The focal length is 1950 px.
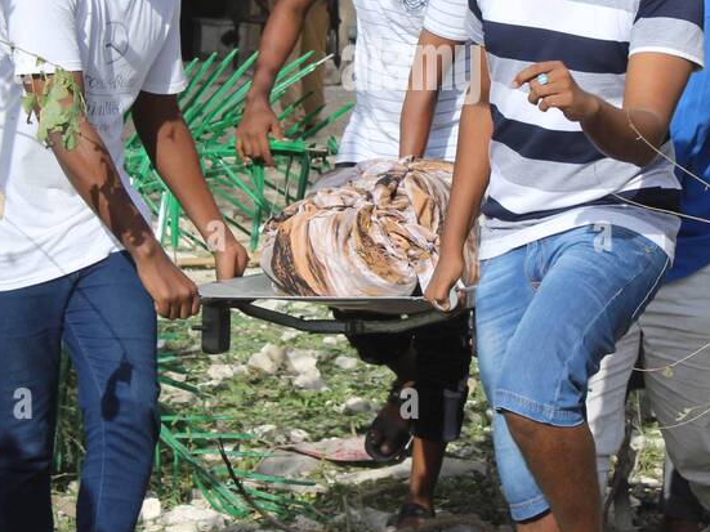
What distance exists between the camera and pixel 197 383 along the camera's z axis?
22.3ft

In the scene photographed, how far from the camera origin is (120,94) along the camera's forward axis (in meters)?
4.25

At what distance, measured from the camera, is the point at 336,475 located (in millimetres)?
6095

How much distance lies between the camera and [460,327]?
5.56 metres

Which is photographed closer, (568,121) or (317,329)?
(568,121)

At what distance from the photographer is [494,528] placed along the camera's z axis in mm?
5402

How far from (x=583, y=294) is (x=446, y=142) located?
4.99 feet

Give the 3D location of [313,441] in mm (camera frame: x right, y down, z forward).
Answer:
(-135, 574, 6480)

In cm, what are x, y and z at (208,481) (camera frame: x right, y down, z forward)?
(-40, 59, 545)

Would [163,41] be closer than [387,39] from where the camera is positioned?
Yes

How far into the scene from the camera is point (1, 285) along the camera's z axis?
13.2 ft

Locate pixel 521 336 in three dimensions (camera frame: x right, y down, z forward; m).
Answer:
(0.33, 0.14, 3.91)

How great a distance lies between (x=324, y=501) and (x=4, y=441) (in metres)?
1.91

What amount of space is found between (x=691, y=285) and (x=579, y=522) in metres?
0.93

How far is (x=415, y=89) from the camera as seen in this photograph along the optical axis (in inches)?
207

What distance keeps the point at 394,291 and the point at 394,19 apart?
3.76 feet

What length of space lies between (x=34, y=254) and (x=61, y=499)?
5.88 feet

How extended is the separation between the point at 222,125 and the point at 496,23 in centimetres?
207

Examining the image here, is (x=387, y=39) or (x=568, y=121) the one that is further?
(x=387, y=39)

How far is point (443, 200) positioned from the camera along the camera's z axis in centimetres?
478

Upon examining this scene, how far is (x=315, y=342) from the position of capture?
794 centimetres
